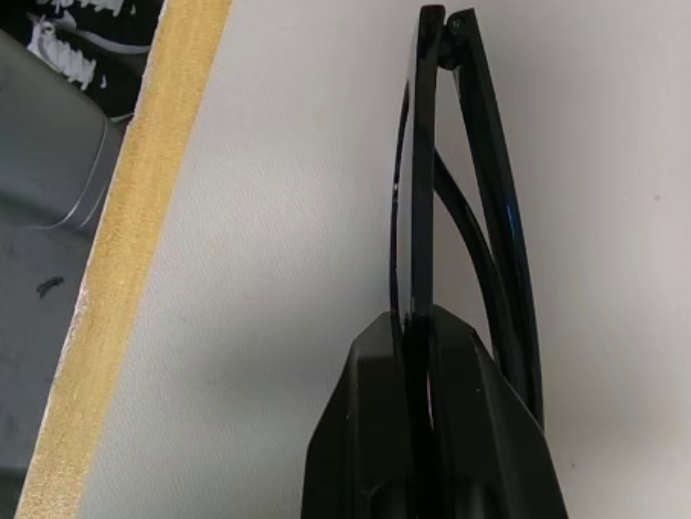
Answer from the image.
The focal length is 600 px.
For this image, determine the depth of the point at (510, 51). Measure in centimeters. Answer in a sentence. The distance between the camera and the point at (510, 51) comes out to 17.2 centimeters.
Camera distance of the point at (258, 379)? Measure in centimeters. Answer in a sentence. The estimated depth of the point at (258, 379) from the camera is 14.0 centimeters.
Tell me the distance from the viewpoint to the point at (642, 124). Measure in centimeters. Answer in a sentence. The point at (642, 124) is at a depth of 17.2 centimeters.
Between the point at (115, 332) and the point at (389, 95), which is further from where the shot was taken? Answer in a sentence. Between the point at (115, 332) and the point at (389, 95), the one that lies farther from the camera is the point at (389, 95).
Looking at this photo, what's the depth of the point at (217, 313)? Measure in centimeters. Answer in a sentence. Relative to the camera, the point at (217, 313) sits at a depth of 14.3 centimeters.
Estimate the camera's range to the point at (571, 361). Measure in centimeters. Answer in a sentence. From the viewpoint of this photo, the point at (571, 361) is 15.0 centimeters away.
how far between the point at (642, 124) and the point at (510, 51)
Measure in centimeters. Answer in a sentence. The real-world distance between the point at (642, 124) and the point at (510, 51) is approximately 4.4 centimeters.
